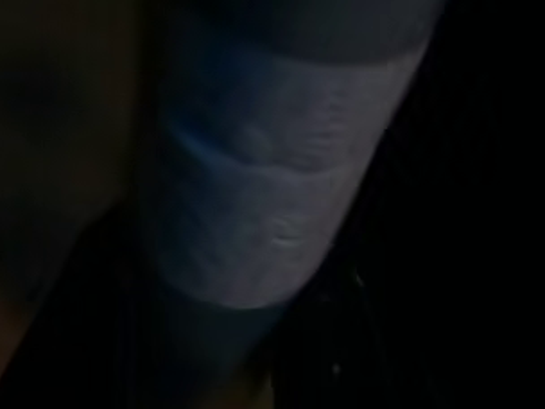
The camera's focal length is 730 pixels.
I'd like the distance from the camera to the thick pale-blue pole near 284,160. (in m)
=> 0.062
What is the distance between the camera and pixel 262,192, in m?
=> 0.063
Measure how far the thick pale-blue pole near 284,160 and pixel 196,388 are from each other. (in m)
=> 0.033
How far into the scene is pixel 230,286, counting from the camera, in m?
=> 0.072
Depth reading at pixel 275,313, in m?
=> 0.076
How far from the camera would you say pixel 176,350 is, in m?
=> 0.079
Give an estimate of the distance between pixel 278,313 and pixel 176,350. (in m)
=> 0.012
